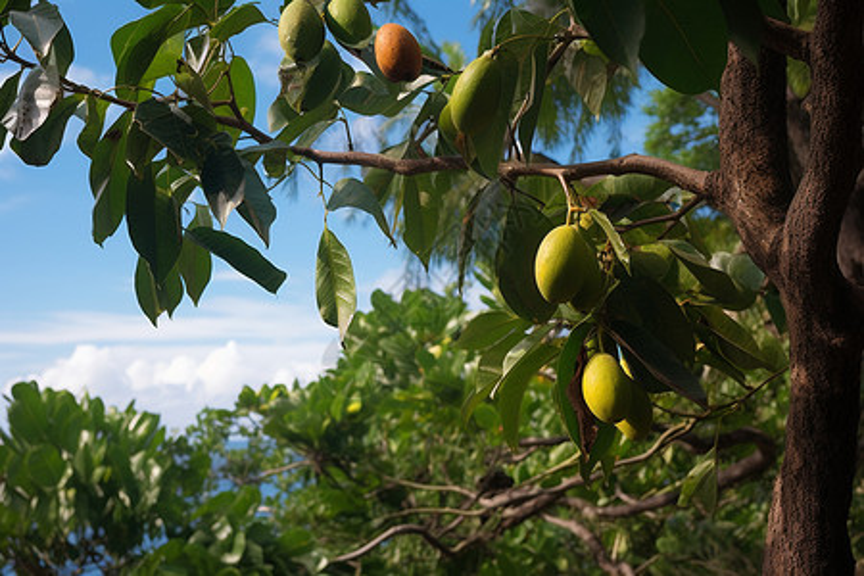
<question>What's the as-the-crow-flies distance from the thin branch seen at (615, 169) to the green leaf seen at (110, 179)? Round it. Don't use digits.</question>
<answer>sixty-seven centimetres</answer>
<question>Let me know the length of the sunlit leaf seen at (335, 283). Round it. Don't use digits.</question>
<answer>fourteen centimetres</answer>
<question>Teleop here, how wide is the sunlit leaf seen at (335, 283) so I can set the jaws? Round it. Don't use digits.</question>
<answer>five centimetres</answer>
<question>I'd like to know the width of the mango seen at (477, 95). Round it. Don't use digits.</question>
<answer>five centimetres</answer>
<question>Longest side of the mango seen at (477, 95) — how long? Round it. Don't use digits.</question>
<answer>nine centimetres</answer>
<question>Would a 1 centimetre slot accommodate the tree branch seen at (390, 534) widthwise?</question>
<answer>no</answer>
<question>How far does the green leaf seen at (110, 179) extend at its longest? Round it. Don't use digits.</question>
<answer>seventeen centimetres</answer>
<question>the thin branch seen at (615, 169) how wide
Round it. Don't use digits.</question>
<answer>two centimetres</answer>
